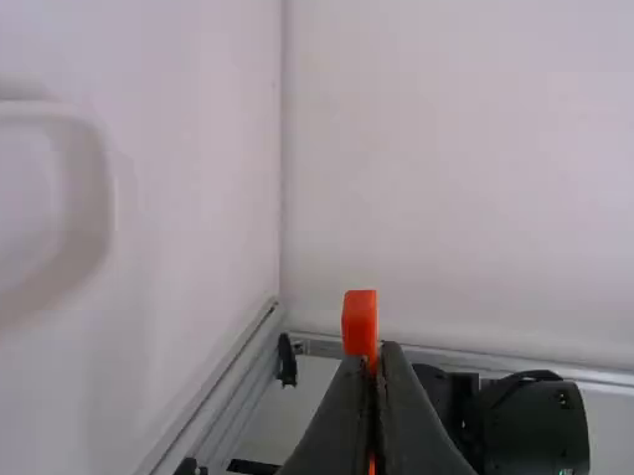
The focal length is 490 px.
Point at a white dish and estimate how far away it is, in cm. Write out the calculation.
Position in the image: (35, 173)
Edges: (37, 102), (37, 309)
Size in the image = 309 - 102 = 207 px
Real size ~ 14.2 cm
Depth = focal length * real size / size in the image = 490 * 14.2 / 207 = 33.6 cm
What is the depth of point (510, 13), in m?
0.83
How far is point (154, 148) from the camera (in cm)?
50.9
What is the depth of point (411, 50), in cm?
86.6
